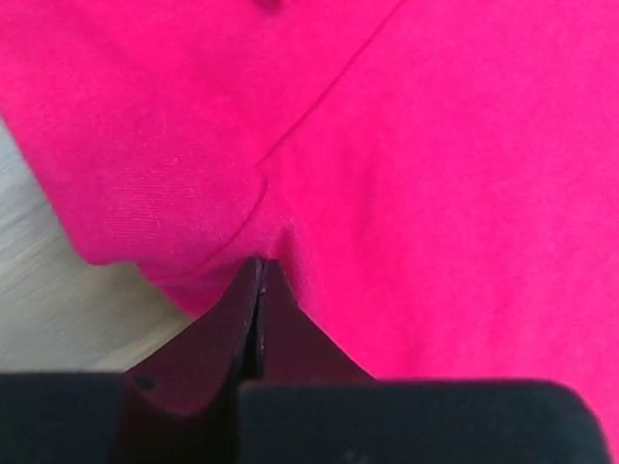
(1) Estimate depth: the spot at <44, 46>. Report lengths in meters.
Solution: 0.143 meters
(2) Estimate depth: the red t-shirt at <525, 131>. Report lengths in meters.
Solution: 0.193 meters
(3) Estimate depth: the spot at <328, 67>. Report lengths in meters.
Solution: 0.170 meters
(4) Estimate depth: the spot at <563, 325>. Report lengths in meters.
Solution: 0.212 meters
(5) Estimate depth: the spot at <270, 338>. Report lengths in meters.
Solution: 0.093 meters
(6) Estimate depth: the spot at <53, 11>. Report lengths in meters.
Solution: 0.144 meters
